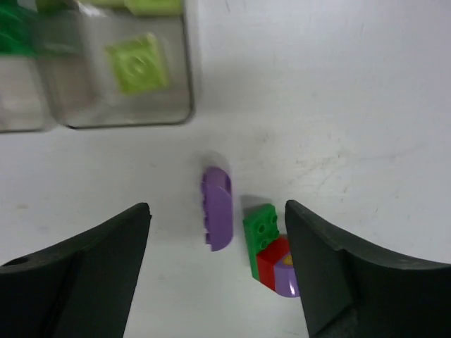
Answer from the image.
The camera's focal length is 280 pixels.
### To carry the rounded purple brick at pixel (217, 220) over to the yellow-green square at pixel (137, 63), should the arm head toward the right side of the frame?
no

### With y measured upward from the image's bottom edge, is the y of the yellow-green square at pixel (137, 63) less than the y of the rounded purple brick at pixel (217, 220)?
no

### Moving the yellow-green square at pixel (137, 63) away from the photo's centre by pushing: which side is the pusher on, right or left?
right

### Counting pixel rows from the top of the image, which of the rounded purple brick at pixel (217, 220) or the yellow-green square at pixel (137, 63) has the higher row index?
the rounded purple brick

